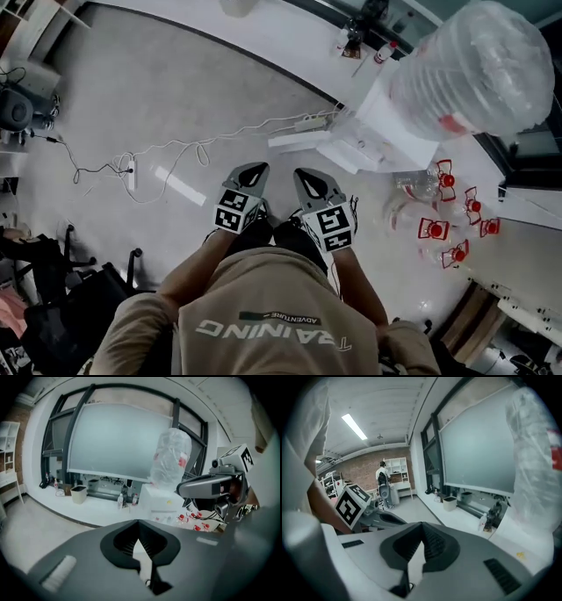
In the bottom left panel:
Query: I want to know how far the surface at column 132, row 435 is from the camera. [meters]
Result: 0.826m
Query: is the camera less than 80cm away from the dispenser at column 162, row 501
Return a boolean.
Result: true
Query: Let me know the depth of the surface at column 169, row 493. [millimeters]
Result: 466mm
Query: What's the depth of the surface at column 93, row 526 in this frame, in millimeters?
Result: 816mm
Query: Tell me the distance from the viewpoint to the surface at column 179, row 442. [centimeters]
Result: 33.6cm
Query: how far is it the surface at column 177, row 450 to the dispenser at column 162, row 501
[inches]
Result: 13.9in
